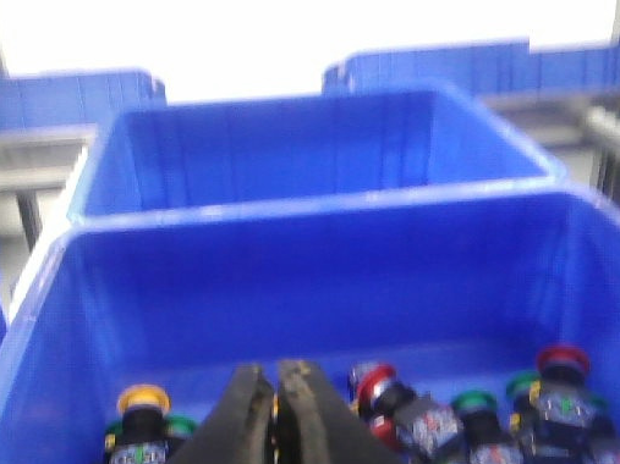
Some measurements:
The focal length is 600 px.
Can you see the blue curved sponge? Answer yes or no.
no
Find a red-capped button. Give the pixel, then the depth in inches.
x=376, y=388, 18.0 in
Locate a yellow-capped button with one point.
x=140, y=401
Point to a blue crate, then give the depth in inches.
x=40, y=368, 14.5 in
